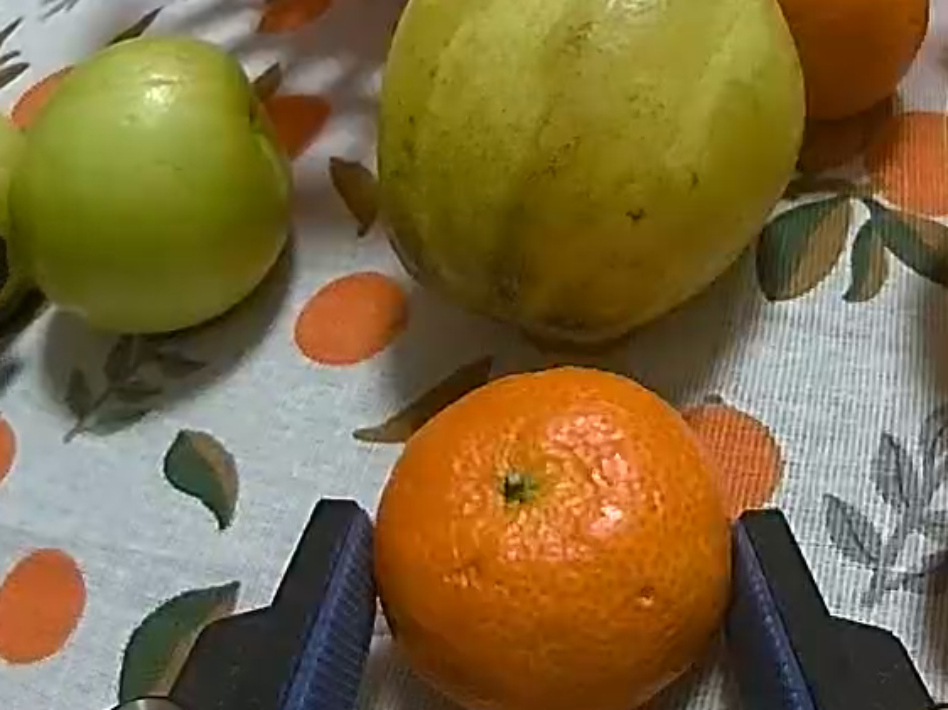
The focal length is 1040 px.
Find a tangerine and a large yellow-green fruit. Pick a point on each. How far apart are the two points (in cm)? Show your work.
Tangerine: at (550, 527), depth ≈ 10.7 cm
Large yellow-green fruit: at (596, 100), depth ≈ 12.7 cm
Difference across the image ≈ 4.8 cm
Depth difference = 12.7 - 10.7 = 2.0 cm
Total distance = √(difference across the image² + depth difference²) = √(4.8² + 2.0²) = 5.2 cm
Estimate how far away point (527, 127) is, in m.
0.129
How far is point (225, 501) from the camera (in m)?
0.157
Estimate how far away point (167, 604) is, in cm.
14.5
